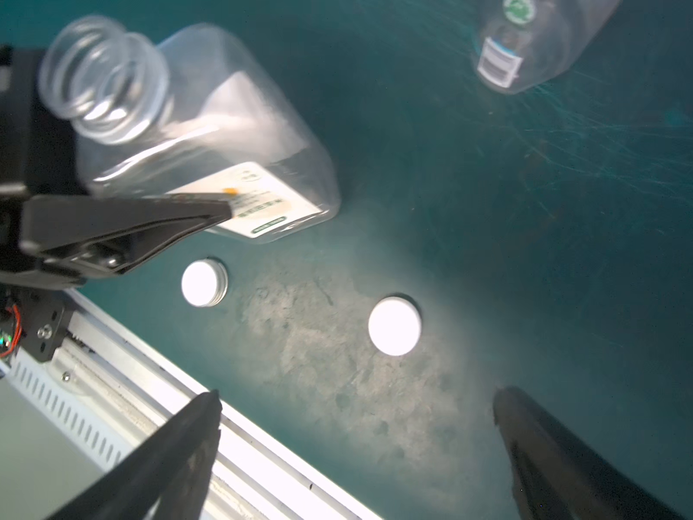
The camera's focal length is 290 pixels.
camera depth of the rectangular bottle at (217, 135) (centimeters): 12.1
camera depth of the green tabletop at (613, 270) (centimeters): 19.7
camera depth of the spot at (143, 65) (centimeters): 10.5
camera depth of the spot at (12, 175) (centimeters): 12.1
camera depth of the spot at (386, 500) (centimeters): 23.7
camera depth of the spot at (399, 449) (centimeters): 23.4
